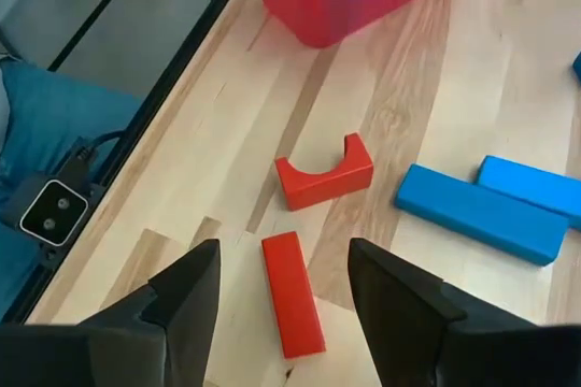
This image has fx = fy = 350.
If the robot collected items in top-down order as shown in the photo, which of the red bar @ x=293, y=292 or the red arch block @ x=323, y=178 would be collected earlier?
the red arch block
If a loop walks image rows from top to bottom, which of the red arch block @ x=323, y=178 or the red bar @ x=293, y=292 does it hit first?
the red arch block
